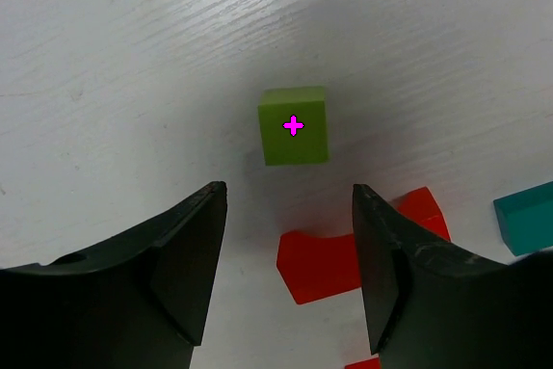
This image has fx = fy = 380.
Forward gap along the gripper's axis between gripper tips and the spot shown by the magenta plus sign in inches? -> ~0.6 inches
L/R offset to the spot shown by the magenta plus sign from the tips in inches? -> 0.1 inches to the right
